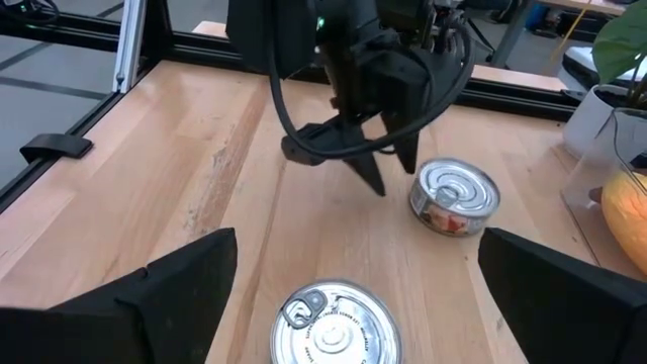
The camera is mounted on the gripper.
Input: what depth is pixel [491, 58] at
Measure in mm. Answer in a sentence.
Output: The camera is separated from pixel [491, 58] by 2761 mm.
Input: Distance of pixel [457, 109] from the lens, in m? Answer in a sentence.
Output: In camera coordinates, pixel [457, 109] has a depth of 0.525 m.
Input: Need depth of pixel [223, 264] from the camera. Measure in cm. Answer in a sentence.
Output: From the lens, pixel [223, 264] is about 9.4 cm away.
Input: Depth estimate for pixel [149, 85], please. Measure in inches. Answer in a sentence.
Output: From the lens, pixel [149, 85] is about 18.0 in away.
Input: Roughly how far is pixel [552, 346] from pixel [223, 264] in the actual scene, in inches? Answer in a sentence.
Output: The vector from pixel [552, 346] to pixel [223, 264] has a length of 3.4 in.
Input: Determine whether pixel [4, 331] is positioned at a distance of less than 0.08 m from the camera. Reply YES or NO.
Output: YES
